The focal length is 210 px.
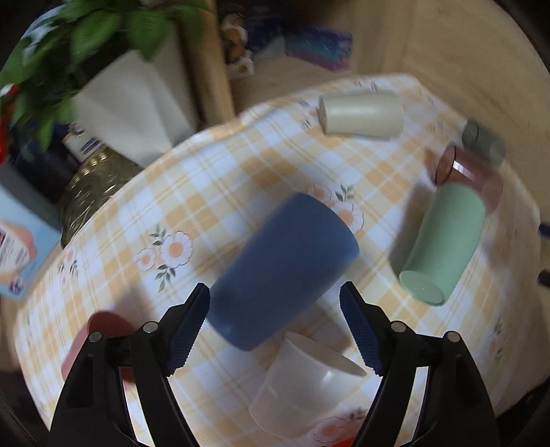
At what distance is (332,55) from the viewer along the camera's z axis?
37.5cm

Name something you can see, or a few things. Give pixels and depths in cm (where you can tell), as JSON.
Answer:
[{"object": "flower vase", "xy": [134, 100], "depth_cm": 15.2}, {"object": "blue cup", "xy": [282, 268], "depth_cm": 12.3}, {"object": "checked tablecloth", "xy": [213, 193], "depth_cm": 22.2}, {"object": "pink cup", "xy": [79, 348]}]

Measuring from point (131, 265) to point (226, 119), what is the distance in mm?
216

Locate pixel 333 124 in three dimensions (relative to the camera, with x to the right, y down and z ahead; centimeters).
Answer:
(7.4, -12.8, 23.1)

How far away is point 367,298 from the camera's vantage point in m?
0.167

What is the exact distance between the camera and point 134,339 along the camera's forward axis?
0.061 meters

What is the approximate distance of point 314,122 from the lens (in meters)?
0.272

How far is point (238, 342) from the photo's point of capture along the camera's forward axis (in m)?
0.123

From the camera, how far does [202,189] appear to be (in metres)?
0.224

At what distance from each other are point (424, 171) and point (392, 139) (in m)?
0.068

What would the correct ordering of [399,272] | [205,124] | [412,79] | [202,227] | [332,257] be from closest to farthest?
[332,257] → [399,272] → [202,227] → [205,124] → [412,79]

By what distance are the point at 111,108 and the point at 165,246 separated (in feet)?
0.530

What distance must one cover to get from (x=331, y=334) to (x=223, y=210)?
15.6 centimetres

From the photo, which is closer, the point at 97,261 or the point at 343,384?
the point at 343,384

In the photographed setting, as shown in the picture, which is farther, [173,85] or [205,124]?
[205,124]

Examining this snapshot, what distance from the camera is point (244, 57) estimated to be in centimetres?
35.9

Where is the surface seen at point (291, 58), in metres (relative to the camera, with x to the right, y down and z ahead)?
(0.052, -0.486, 0.461)

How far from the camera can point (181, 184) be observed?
22.7cm
